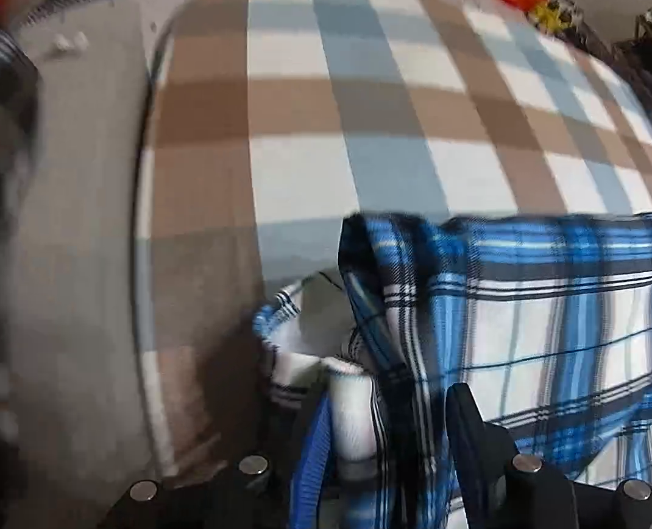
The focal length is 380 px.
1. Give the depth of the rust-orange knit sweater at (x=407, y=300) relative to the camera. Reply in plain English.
I don't see a rust-orange knit sweater.
2. Locate the blue plaid shirt with one point.
(x=542, y=324)
3. Locate the checked bed cover and estimate the distance from the camera (cm).
(x=389, y=117), 21.9 cm
